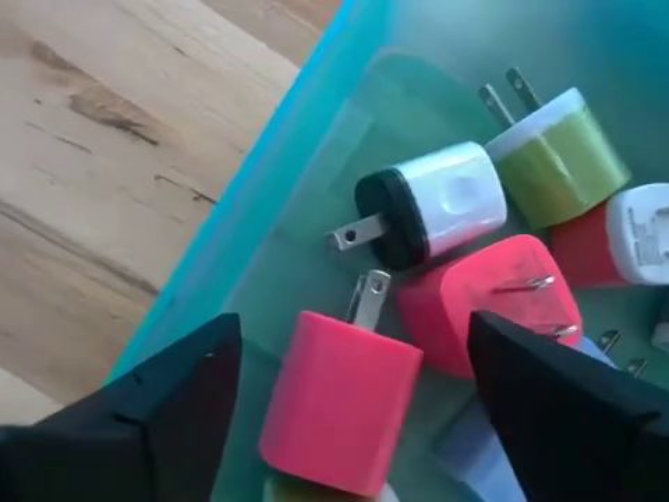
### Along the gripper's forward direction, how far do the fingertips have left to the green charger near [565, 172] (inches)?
1.8

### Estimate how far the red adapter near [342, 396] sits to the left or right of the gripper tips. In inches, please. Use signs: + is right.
-0.2

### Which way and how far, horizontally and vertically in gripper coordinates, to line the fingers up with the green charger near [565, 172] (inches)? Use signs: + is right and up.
(+2.6, +1.1)

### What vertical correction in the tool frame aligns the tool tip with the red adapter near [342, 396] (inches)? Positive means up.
-0.6

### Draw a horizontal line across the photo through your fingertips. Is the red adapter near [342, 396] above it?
no

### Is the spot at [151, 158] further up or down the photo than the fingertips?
up

